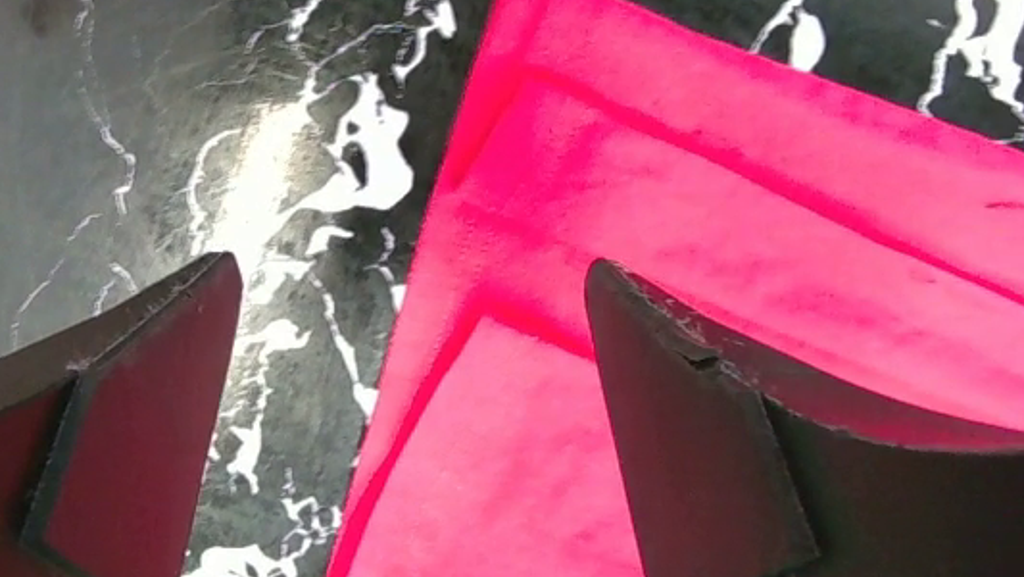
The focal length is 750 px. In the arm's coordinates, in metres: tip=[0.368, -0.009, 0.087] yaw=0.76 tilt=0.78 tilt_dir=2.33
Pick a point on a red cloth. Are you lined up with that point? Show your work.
Red cloth: pixel (838, 225)
Where the gripper would land, going straight down: (413, 227)
Error right in the picture ≈ 0.126 m
Error up in the picture ≈ 0.003 m
Picture right, in the arm's axes = (cos(yaw), sin(yaw)) = (cos(0.76), sin(0.76)) = (0.725, 0.689)
Picture up, in the arm's axes = (-sin(yaw), cos(yaw)) = (-0.689, 0.725)
Move = error right · picture right + error up · picture up = 0.126 · (0.725, 0.689) + 0.003 · (-0.689, 0.725) = (0.089, 0.089) m
New position = tip + move = (0.368, -0.009) + (0.089, 0.089) = (0.457, 0.080) m
Length of the move = √(0.089² + 0.089²) = 0.126 m
Lined up (within 0.02 m)? 0.126 ≥ 0.02, so no
